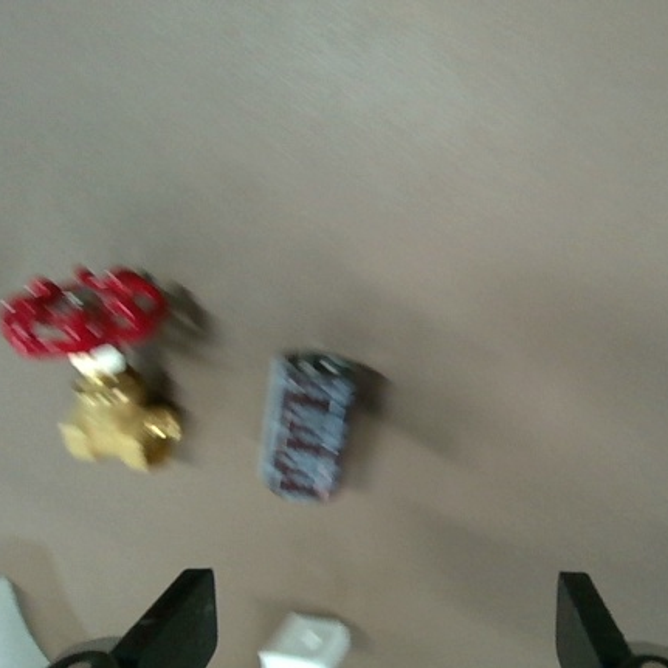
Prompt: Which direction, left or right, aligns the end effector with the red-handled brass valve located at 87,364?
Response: left

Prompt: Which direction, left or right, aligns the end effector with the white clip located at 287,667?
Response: left

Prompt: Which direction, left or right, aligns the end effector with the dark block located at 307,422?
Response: left

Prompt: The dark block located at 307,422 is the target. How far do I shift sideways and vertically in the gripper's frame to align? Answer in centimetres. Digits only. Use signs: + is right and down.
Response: (-2.8, -4.4)

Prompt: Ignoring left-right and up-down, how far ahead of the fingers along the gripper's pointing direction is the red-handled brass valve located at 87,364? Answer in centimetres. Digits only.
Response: 5.4

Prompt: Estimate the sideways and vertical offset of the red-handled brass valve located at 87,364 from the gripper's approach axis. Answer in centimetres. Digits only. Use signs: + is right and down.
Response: (-10.9, -6.3)

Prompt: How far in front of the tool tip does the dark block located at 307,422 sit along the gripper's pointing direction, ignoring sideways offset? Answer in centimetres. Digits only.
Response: 4.0

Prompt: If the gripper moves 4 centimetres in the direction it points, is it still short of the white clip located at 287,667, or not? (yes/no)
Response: Yes

